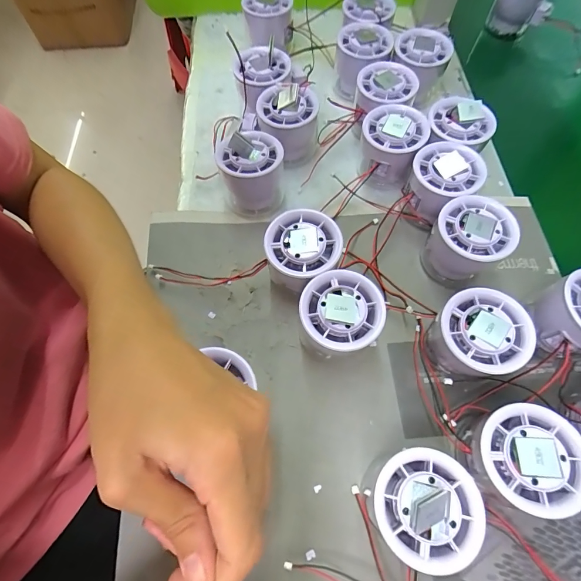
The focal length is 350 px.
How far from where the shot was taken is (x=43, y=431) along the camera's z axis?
318 millimetres

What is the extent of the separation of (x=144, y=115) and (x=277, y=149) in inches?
82.61

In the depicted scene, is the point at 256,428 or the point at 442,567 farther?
the point at 442,567

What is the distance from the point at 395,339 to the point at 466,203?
0.120 m

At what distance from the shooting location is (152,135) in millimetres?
2069

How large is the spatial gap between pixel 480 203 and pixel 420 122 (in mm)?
95

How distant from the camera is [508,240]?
258 millimetres

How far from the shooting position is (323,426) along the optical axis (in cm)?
25.7

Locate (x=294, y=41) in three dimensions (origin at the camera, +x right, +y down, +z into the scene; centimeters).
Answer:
(0.5, -30.8, 43.5)

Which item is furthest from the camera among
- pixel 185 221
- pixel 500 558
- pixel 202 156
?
pixel 202 156

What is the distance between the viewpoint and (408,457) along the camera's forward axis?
0.202 meters

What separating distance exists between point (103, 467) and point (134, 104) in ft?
7.621

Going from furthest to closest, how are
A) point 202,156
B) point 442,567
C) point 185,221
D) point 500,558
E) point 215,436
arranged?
1. point 202,156
2. point 185,221
3. point 500,558
4. point 442,567
5. point 215,436

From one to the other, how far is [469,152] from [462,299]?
134mm

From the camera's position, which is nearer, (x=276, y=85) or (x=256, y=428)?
(x=256, y=428)

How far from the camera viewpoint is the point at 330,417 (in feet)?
0.849

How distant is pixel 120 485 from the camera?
13.9 centimetres

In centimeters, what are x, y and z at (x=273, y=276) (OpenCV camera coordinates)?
(-1.4, -1.2, 30.1)

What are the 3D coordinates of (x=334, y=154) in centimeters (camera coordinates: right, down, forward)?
(4.6, -14.2, 36.6)

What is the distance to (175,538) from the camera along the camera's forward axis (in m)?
0.145

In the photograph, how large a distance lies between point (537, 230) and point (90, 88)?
2.351m

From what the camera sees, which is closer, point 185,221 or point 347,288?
point 347,288

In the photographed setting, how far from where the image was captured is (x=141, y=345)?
169 millimetres
